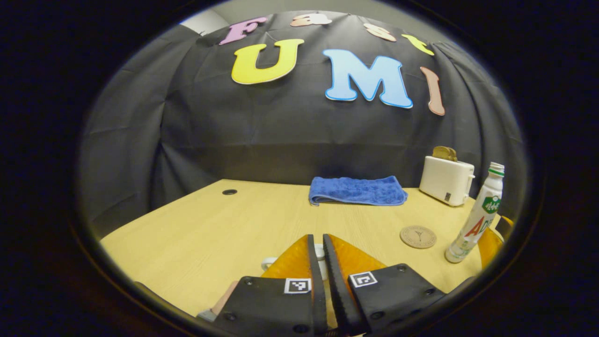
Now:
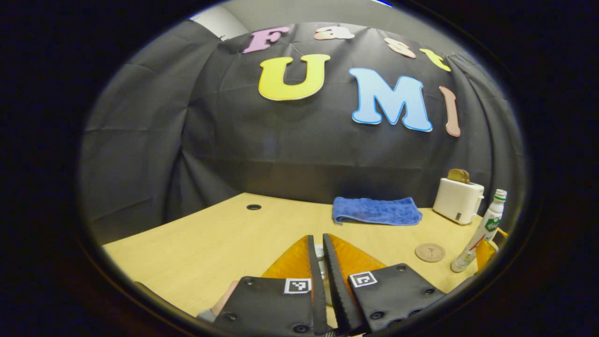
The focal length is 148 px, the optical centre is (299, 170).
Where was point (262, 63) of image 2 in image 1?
[236, 52]
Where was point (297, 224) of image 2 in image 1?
[273, 207]
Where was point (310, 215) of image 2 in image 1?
[286, 197]
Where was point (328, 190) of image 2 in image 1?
[306, 170]
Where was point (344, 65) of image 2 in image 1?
[318, 47]
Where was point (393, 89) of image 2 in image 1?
[369, 67]
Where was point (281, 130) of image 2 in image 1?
[254, 113]
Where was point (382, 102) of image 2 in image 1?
[357, 80]
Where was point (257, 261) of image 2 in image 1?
[225, 244]
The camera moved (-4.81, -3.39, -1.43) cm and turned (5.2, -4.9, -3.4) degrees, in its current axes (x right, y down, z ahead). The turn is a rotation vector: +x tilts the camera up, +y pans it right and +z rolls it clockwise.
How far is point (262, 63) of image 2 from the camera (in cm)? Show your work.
In image 1: (236, 52)
Lens distortion: too large to triangulate
Depth ≈ 61.2 cm
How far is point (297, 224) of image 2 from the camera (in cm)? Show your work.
In image 1: (273, 207)
Lens distortion: too large to triangulate
Depth ≈ 42.9 cm
